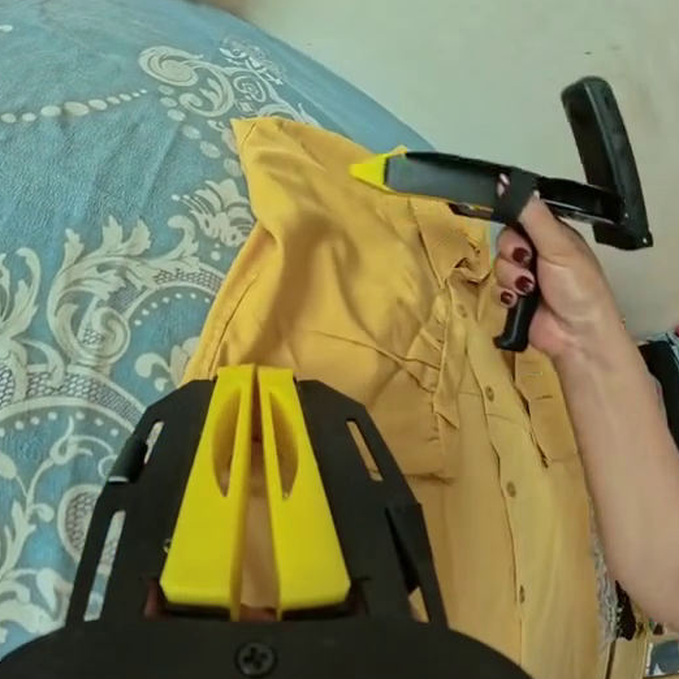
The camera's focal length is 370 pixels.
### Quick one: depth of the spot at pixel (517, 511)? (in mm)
463 mm

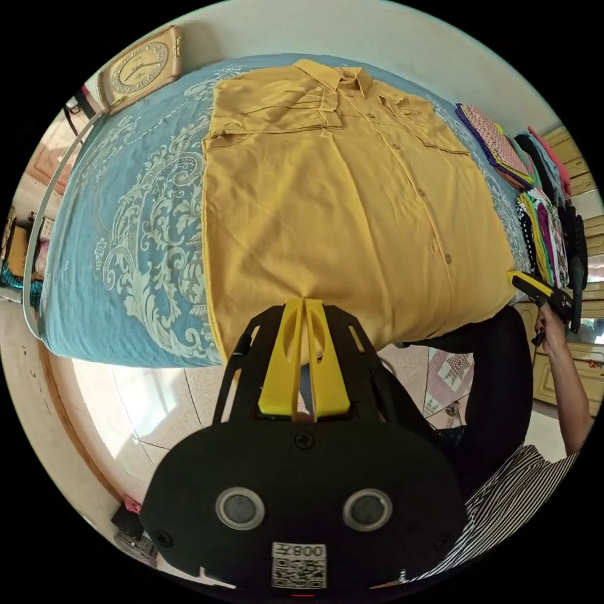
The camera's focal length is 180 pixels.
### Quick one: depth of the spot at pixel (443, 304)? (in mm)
305 mm

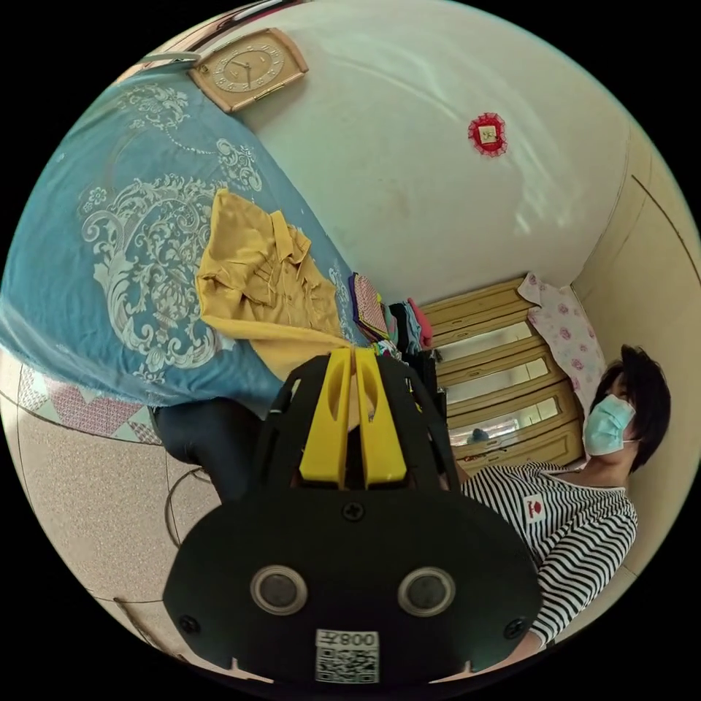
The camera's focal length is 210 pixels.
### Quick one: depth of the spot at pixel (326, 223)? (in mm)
1422 mm

